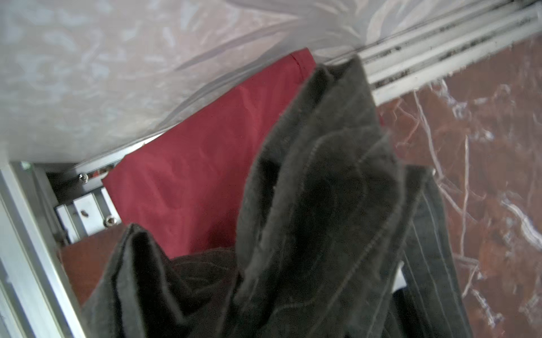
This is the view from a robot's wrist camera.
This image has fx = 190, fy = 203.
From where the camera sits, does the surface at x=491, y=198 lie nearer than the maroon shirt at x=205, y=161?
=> no
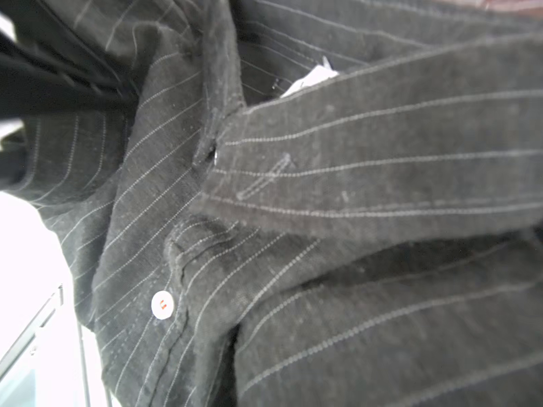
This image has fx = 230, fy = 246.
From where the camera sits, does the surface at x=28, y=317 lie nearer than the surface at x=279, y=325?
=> no
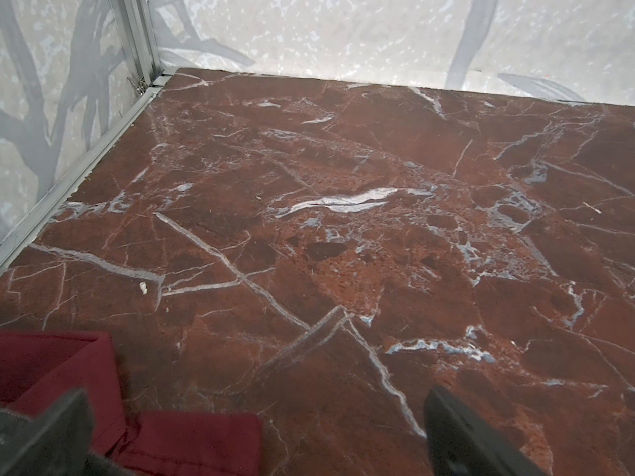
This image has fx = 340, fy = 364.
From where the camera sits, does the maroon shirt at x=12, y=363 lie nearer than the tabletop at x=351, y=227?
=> yes
